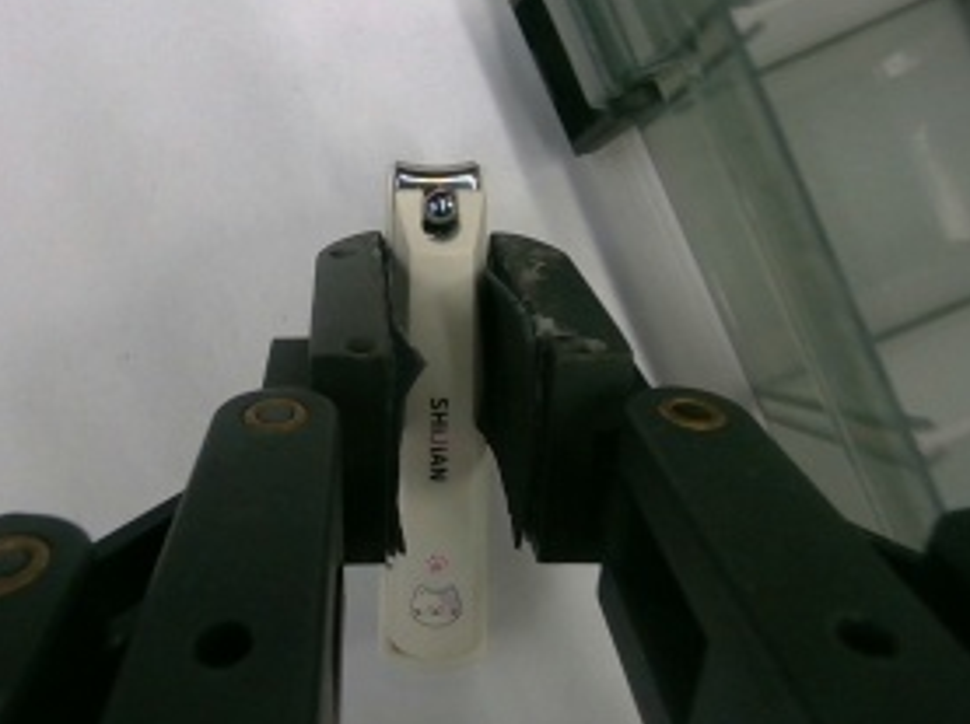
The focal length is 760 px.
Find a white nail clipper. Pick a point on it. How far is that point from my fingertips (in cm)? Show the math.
Where the fingertips would meet: pixel (440, 358), depth ~ 11.2 cm
White nail clipper: pixel (435, 575), depth ~ 9.9 cm
Forward = object depth - fingertip depth = 9.9 - 11.2 = -1.3 cm
Right of the fingertips ~ -0.2 cm
Down from the fingertips ~ 2.7 cm
Total distance = sqrt(forward**2 + right**2 + down**2) = sqrt((-1.3)**2 + (-0.2)**2 + 2.7**2) = 3.0 cm
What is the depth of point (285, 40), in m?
0.124
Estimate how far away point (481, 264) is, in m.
0.097
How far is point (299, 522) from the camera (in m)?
0.061
